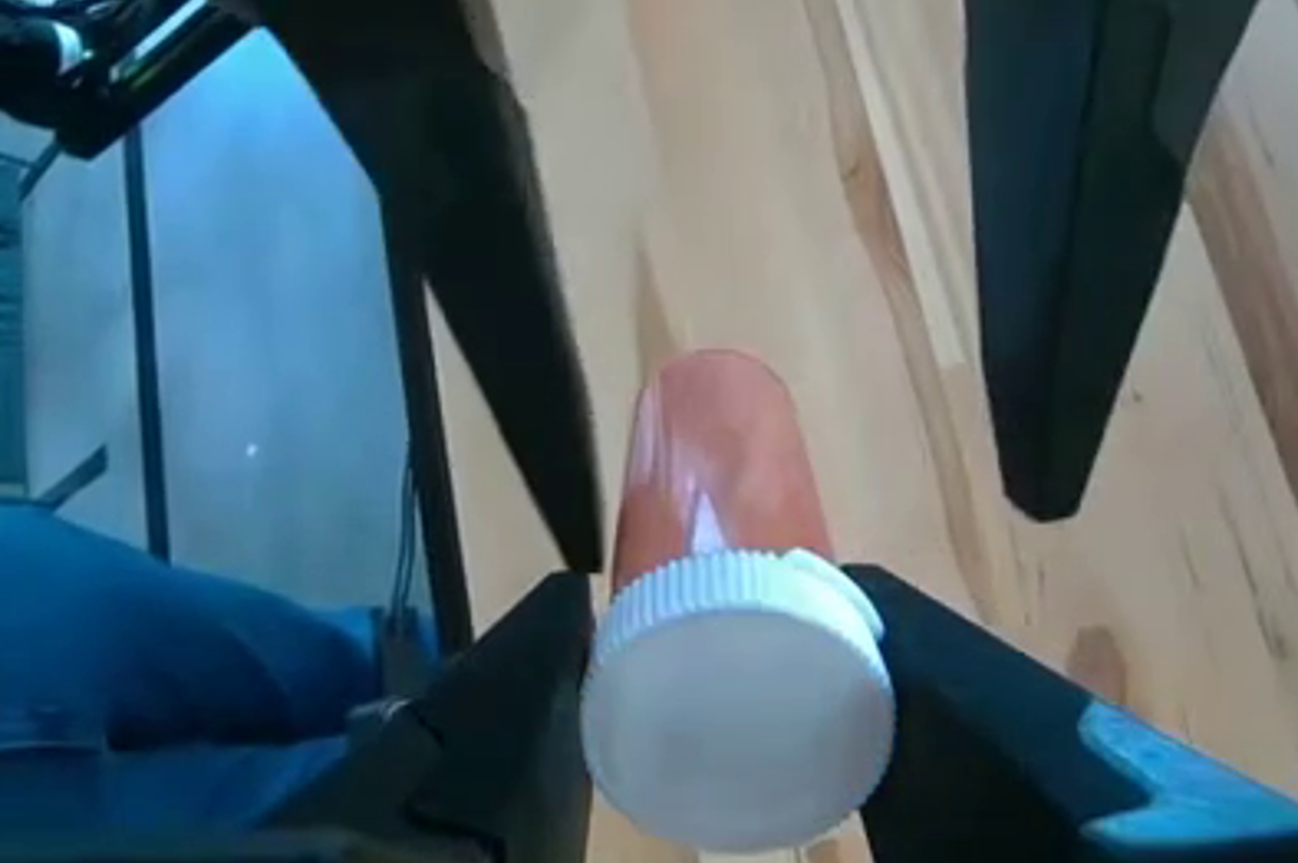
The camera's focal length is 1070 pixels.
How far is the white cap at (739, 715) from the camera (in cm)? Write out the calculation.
True size ≈ 2.5 cm
Edge pixels: (739, 551), (739, 851)
Size in the image = 851 - 551 = 300 px
Depth = focal length · true size / size in the image = 1070 · 2.5 / 300 = 8.9 cm
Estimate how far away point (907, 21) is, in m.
0.387
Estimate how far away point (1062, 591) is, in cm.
33.4
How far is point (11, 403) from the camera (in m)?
2.134
